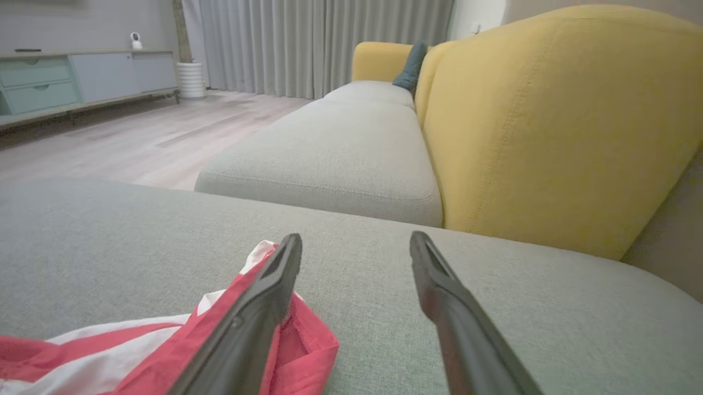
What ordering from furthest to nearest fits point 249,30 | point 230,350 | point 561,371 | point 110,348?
point 249,30
point 561,371
point 110,348
point 230,350

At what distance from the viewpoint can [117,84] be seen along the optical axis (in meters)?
2.091

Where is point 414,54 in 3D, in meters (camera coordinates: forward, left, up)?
(2.095, -0.489, 1.297)

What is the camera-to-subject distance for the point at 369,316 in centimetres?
23.1

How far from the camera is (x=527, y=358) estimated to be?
20.9cm

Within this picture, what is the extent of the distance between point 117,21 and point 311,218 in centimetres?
326.7

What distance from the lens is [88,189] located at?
0.412 meters

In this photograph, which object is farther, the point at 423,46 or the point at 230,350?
the point at 423,46

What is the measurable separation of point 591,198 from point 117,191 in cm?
74.2

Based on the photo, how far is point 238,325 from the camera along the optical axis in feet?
0.224

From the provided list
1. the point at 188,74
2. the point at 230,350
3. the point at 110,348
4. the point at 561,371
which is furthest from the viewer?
the point at 188,74

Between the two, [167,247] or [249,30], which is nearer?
[167,247]

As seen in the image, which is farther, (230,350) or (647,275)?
(647,275)

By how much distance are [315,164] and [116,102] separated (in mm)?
3012

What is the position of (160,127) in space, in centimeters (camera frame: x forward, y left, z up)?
(201.1, 144.3, 70.2)

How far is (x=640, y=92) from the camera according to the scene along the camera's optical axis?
33.9 centimetres

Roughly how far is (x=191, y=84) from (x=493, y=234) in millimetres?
3535

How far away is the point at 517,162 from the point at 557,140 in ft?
0.191

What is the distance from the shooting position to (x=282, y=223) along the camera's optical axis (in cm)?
35.6

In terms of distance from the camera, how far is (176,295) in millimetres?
234

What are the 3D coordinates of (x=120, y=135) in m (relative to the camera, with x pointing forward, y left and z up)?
(1.802, 1.585, 0.579)

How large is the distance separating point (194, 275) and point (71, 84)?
253.4 cm

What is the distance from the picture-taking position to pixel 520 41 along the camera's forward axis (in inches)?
15.97
